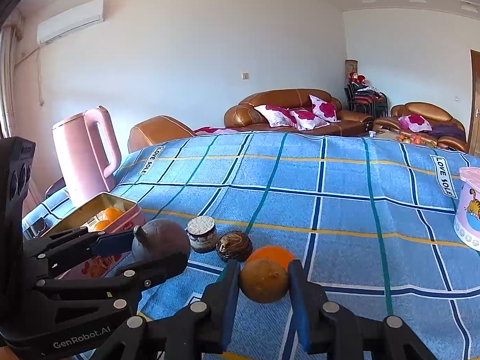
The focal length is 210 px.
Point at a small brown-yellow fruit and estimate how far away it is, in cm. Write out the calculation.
Location: (264, 281)
Endpoints: (264, 258), (264, 303)
Size in pixels = 303 - 258 = 45 px
True size ~ 2.4 cm
Distance from the camera = focal length * true size / size in pixels = 210 * 2.4 / 45 = 11.2 cm
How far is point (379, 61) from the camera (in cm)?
285.2
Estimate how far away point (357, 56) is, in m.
3.158
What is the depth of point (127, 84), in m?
1.628
